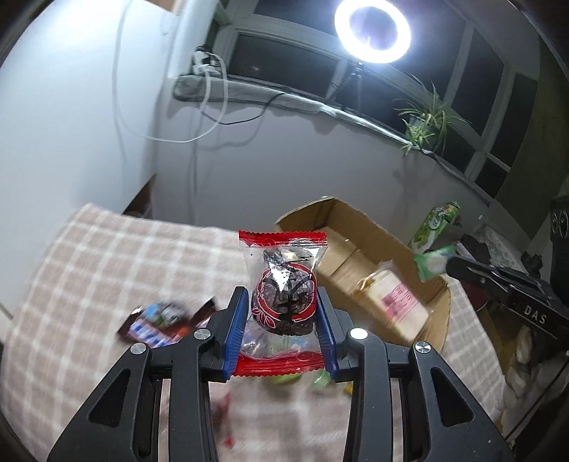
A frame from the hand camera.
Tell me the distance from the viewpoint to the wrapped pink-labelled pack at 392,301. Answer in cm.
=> 24.3 centimetres.
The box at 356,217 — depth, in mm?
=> 356 millimetres.
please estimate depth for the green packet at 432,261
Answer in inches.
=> 6.4 inches.
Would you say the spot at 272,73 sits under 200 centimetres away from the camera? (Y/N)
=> Y.
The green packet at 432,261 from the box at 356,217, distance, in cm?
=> 20.2 centimetres.
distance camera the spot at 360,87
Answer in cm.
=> 55.2 centimetres.
